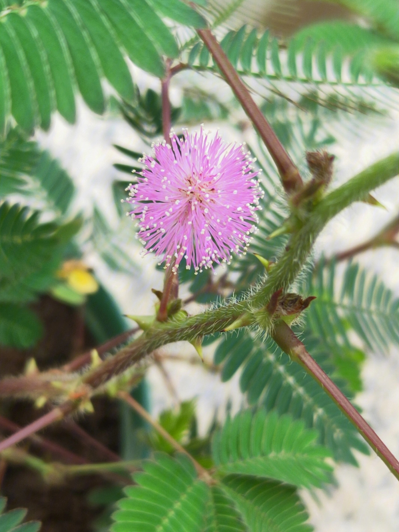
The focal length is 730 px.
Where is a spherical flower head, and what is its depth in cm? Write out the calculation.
Position in the image: (195, 200)
Opposite edges: (175, 271), (217, 134)
Apparent size = sqrt((217 - 175)^2 + (271 - 134)^2) = 143 px
Real size: about 2.0 cm
Distance from the camera = focal length * real size / apparent size = 730 * 2.0 / 143 = 10.2 cm
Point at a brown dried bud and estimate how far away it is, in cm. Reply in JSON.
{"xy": [287, 305], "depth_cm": 9.5}
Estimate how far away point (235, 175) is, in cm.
10.5
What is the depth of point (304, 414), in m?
0.139
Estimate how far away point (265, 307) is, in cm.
9.4
